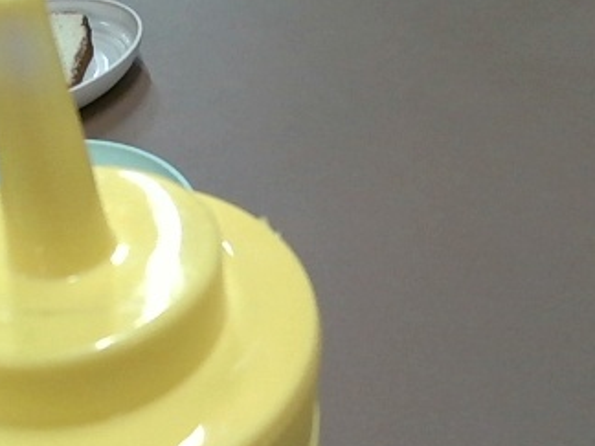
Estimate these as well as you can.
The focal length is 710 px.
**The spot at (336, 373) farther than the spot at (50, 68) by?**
Approximately 21.5 centimeters.

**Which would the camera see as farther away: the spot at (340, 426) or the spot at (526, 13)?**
The spot at (526, 13).

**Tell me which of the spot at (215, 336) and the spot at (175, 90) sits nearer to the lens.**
The spot at (215, 336).

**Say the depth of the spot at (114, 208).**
Approximately 8.5 centimeters.

